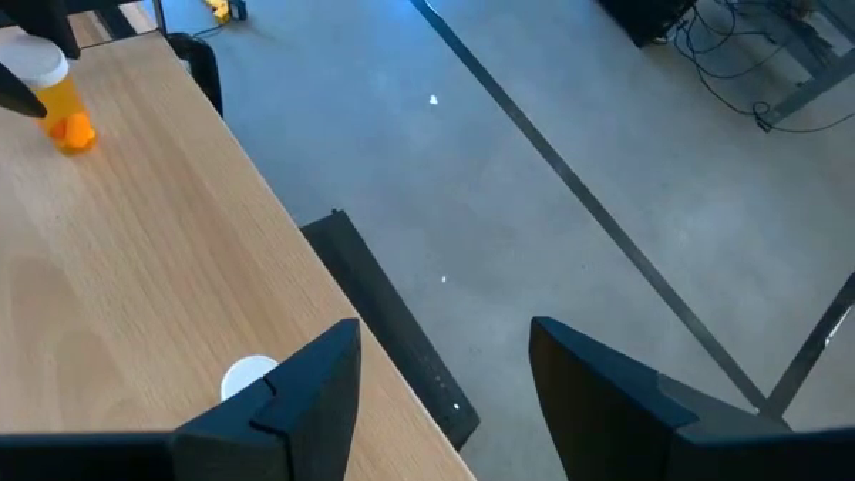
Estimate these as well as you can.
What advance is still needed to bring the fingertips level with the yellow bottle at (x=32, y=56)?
0.134 m or so.

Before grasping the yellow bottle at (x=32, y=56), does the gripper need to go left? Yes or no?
Yes

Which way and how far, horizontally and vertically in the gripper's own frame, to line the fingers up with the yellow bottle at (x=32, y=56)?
The gripper should go 0.186 m to the left and 0.068 m up.

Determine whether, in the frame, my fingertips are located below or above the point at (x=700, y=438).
The fingertips appear above the point at (x=700, y=438) in the frame.

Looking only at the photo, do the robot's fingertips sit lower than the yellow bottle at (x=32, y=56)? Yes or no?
Yes.

